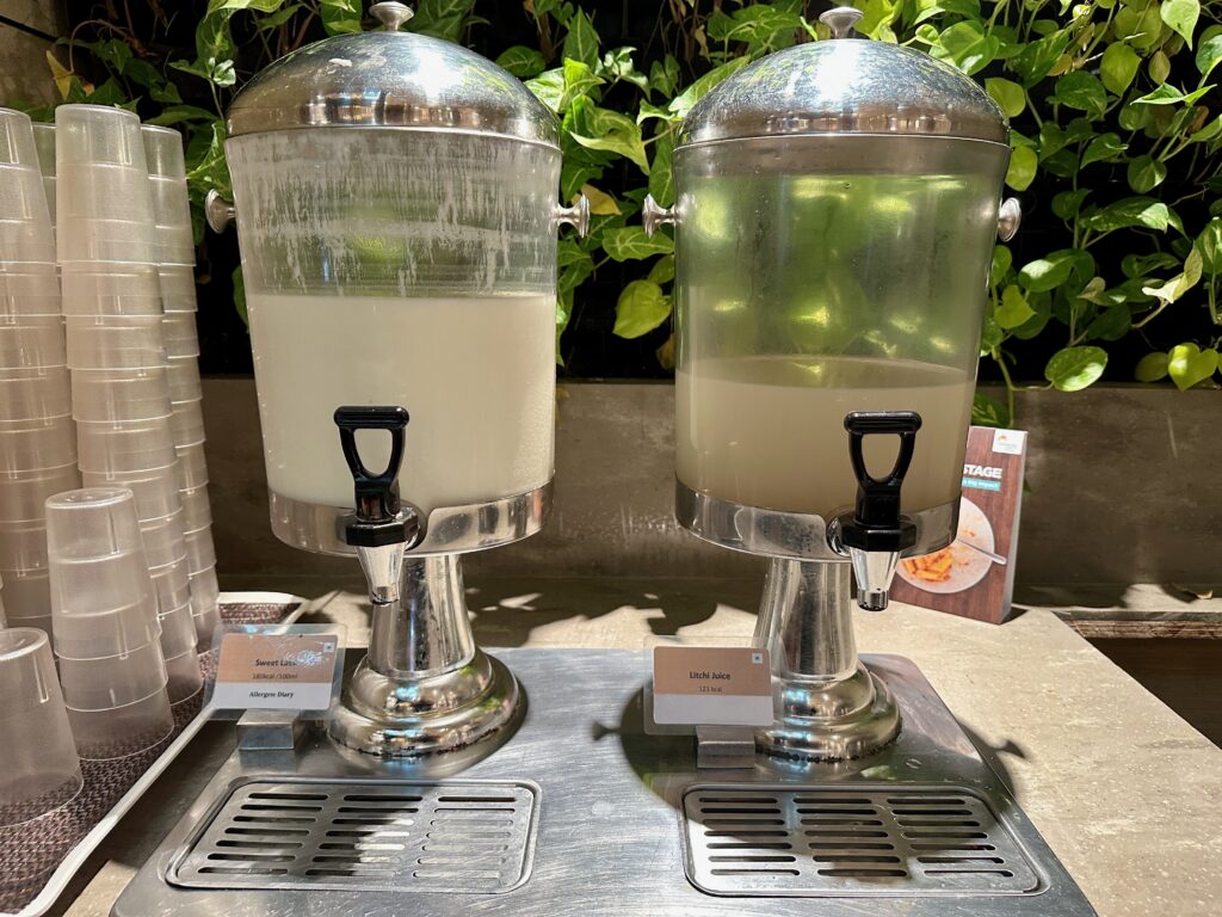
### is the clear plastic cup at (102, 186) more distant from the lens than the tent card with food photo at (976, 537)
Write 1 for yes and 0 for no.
0

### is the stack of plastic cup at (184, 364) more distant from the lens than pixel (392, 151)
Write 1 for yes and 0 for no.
1

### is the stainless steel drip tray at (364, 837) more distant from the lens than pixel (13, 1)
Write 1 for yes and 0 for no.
0

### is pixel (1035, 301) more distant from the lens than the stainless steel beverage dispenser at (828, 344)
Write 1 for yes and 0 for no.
1

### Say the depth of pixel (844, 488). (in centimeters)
around 64.0 centimeters

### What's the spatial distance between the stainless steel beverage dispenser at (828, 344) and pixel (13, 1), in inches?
around 31.1 inches

